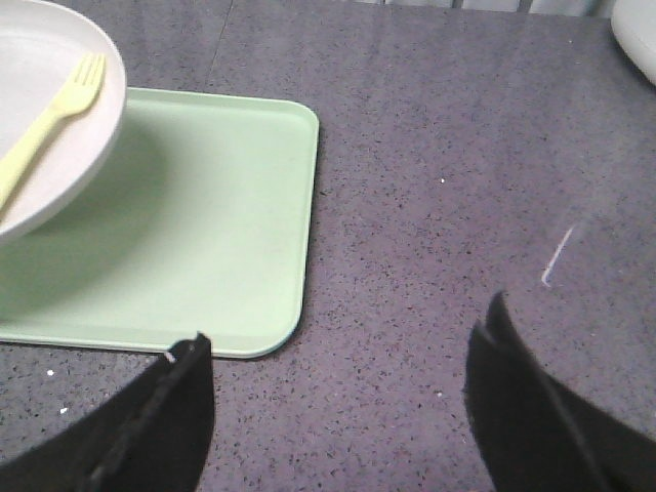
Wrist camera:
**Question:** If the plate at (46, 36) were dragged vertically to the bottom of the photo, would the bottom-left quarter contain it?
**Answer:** yes

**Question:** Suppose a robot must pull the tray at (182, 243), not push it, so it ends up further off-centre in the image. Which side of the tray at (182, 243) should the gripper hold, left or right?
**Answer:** left

